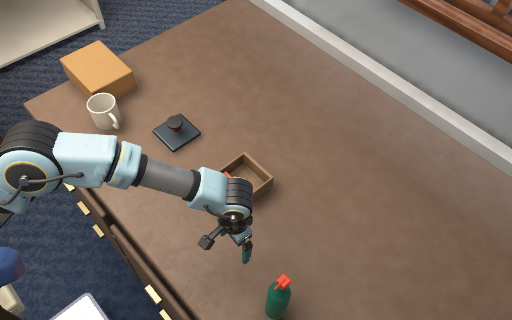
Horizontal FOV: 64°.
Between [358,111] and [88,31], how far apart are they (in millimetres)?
2276

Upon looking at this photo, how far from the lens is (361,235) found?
1.179 metres

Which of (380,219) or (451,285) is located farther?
(380,219)

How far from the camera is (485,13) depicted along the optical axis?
179.0 cm

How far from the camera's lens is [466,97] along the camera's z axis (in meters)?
2.176

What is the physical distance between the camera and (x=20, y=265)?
0.637 meters

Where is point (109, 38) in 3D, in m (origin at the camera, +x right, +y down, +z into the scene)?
(-1.038, -0.861, 2.890)

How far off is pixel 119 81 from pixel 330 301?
3.205 feet

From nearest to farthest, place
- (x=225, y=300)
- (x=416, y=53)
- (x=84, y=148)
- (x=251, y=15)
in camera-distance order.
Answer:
(x=84, y=148), (x=225, y=300), (x=251, y=15), (x=416, y=53)

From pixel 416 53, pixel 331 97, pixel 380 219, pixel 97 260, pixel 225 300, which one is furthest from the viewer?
pixel 416 53

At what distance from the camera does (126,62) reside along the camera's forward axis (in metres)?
1.558

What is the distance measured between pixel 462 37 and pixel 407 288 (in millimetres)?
1451

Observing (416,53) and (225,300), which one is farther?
(416,53)

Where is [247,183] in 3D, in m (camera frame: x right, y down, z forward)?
(-0.017, 0.046, 0.797)

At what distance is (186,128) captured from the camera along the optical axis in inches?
53.61

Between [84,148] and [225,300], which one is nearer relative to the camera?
[84,148]

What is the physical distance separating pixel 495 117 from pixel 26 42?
288.5 cm

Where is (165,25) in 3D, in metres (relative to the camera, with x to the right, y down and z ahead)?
(-0.665, -0.988, 2.994)

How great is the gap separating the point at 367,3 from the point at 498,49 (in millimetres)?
811

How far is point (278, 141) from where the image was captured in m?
1.365

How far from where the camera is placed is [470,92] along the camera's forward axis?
214.2 cm

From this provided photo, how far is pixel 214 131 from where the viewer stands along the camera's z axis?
1.380 metres

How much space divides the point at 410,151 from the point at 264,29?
2.568 ft
